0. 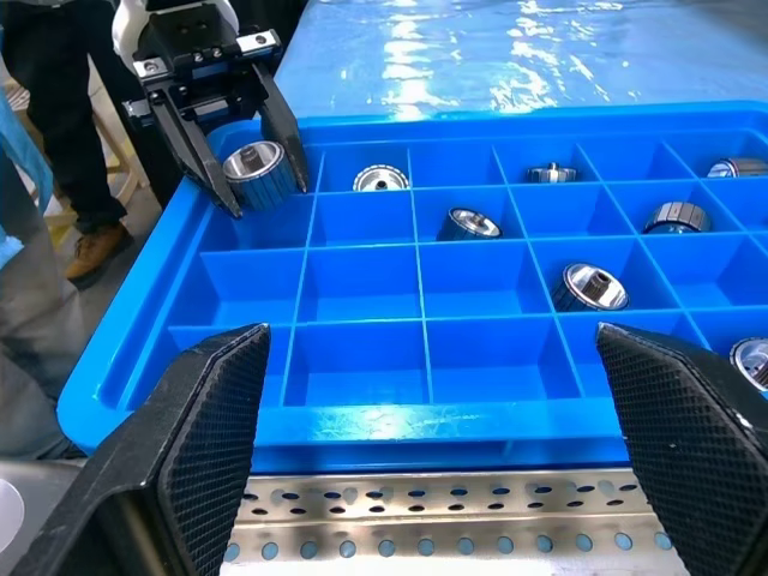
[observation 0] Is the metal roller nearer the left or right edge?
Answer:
Left.
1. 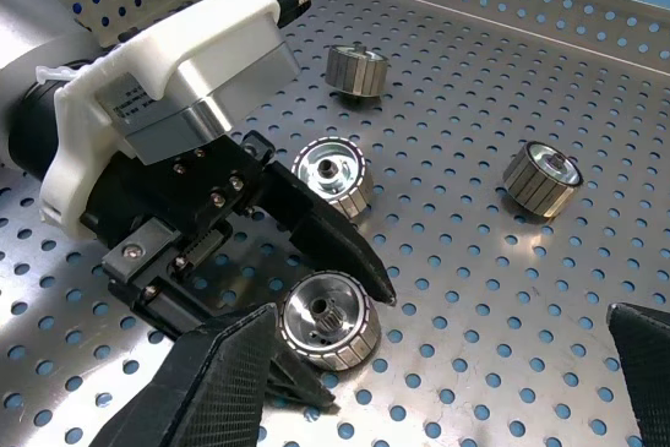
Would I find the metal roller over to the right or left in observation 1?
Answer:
Right.
